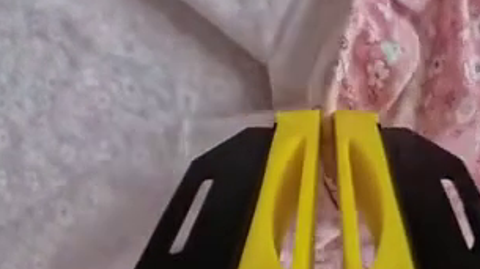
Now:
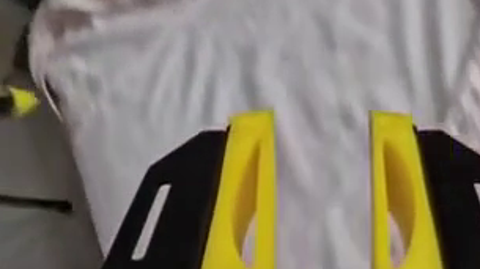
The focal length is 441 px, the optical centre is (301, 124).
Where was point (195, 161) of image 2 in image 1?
on the gripper
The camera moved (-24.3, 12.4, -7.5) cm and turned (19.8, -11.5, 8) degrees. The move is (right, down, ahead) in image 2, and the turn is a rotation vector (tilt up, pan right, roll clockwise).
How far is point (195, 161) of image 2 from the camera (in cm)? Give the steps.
In image 1: it moves with the camera, so can't triangulate
Estimated depth ≈ 9.9 cm
